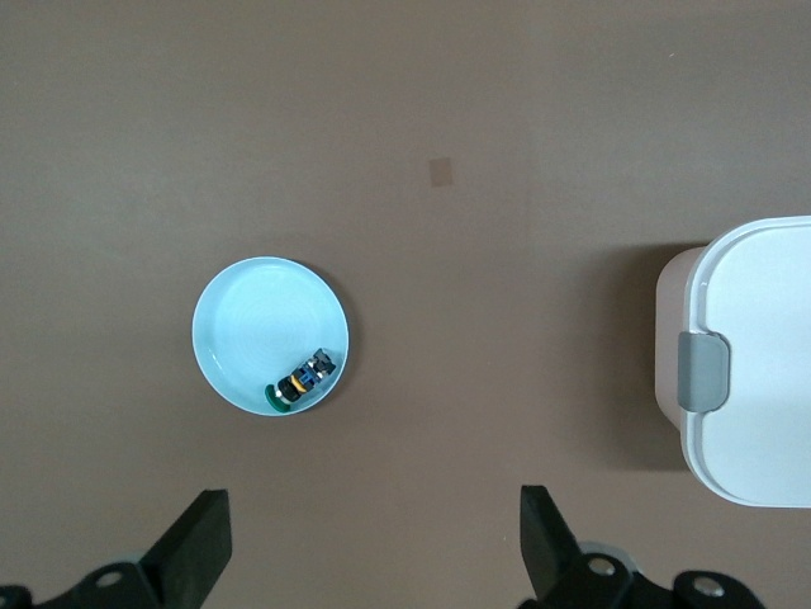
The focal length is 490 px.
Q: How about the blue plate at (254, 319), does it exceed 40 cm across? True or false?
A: false
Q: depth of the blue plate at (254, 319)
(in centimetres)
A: 58.0 cm
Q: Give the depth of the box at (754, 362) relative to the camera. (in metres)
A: 0.380 m
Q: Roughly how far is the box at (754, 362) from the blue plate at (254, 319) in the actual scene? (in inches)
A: 19.5 in
